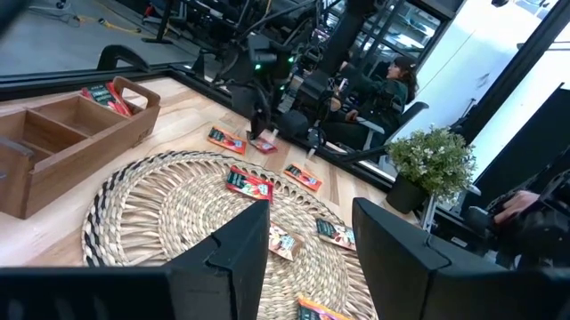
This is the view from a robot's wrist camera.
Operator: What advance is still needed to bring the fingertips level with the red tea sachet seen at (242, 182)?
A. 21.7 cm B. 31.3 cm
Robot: B
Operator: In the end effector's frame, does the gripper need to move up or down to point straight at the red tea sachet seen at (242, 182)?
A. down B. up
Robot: A
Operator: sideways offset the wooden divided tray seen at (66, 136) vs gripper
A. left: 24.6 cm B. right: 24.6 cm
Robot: A
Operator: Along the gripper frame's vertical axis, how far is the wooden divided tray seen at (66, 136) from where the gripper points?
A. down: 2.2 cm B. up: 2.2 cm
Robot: A
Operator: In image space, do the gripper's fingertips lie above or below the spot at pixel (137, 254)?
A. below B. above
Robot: B
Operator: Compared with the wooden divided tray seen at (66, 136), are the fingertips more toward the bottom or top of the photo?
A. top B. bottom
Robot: B
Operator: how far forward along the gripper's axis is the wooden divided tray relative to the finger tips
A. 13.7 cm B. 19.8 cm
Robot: B
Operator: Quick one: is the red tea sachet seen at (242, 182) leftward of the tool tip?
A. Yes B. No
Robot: A
